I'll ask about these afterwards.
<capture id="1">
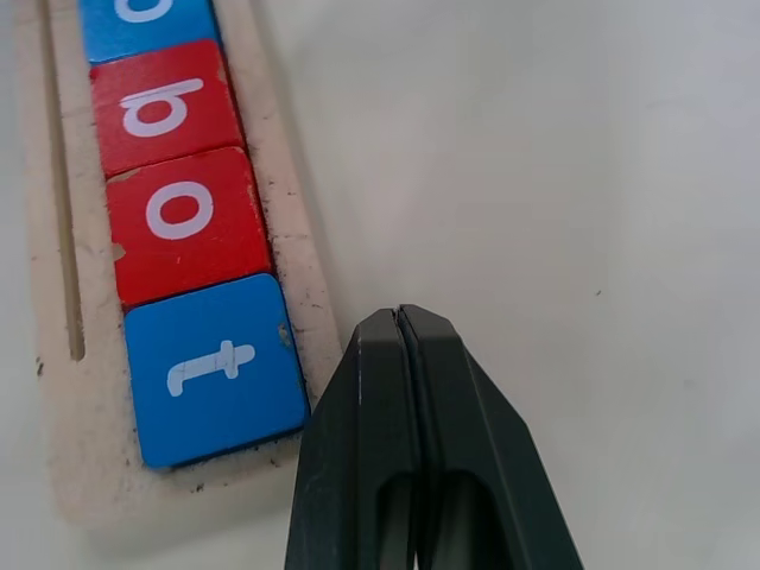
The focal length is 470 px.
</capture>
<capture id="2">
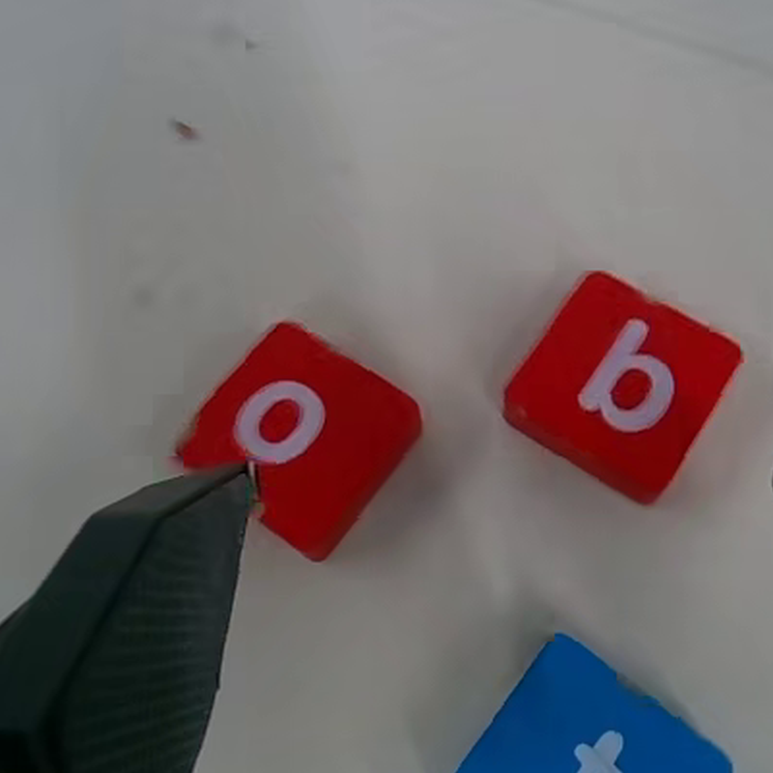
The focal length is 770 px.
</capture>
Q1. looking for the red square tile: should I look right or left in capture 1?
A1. Left

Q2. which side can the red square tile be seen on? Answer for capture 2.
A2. Right

